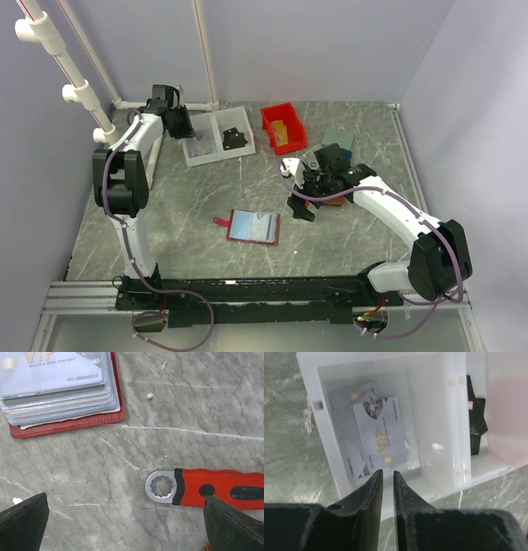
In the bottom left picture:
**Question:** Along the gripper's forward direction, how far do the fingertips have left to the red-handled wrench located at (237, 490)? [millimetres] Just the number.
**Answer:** 54

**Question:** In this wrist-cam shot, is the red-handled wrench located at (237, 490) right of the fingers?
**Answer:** yes

